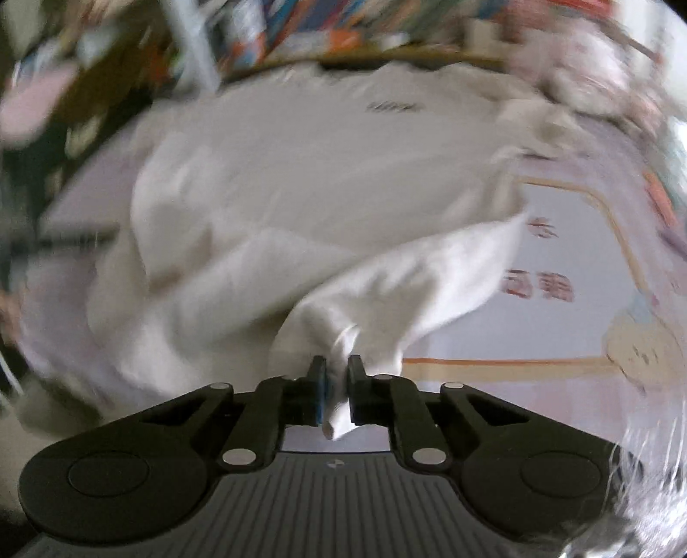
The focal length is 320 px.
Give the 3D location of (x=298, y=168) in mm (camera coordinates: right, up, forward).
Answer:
(-46, 113, 315)

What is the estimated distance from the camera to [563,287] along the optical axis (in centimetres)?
20.5

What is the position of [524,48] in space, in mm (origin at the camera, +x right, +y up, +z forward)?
(314, 398, 386)

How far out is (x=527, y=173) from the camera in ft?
0.94

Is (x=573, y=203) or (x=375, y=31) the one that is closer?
(x=573, y=203)

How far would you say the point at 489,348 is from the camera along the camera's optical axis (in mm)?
186

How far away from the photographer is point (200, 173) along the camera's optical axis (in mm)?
337

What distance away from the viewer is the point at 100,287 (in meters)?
0.25

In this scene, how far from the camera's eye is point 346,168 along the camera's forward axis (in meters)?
0.30

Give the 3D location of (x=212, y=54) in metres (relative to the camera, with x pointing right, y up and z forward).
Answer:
(-0.272, 0.481, 0.526)

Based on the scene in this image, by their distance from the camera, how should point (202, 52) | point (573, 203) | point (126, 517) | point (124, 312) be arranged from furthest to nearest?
point (202, 52) > point (573, 203) > point (124, 312) > point (126, 517)

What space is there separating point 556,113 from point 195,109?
59.8cm

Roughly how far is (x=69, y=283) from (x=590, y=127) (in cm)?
73.4

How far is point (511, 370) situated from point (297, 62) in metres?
0.61

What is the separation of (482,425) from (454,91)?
0.47 m

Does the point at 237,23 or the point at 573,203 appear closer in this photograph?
the point at 573,203

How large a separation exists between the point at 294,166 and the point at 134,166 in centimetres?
28.1

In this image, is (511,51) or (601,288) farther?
(511,51)

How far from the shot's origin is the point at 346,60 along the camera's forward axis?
1.686ft

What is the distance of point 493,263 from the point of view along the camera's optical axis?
0.21m

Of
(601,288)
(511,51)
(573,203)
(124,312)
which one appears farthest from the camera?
(511,51)

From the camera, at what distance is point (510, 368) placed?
177 millimetres

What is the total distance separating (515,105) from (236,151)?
376mm
